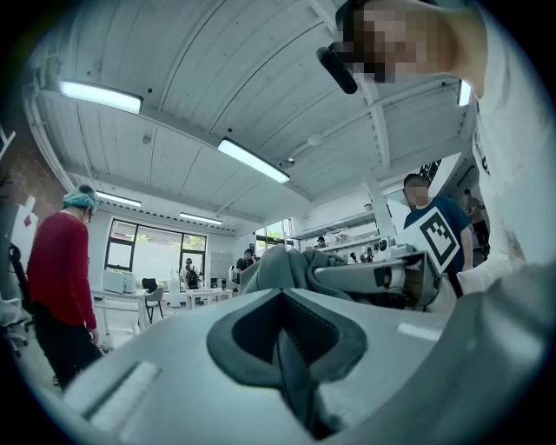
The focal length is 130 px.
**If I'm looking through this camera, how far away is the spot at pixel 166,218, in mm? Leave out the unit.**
3794

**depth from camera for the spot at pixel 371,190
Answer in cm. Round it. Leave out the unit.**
235

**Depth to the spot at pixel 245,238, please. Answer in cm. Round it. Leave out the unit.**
561

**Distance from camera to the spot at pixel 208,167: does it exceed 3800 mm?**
no

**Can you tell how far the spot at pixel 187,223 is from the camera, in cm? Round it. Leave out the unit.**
430

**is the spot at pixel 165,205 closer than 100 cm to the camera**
no

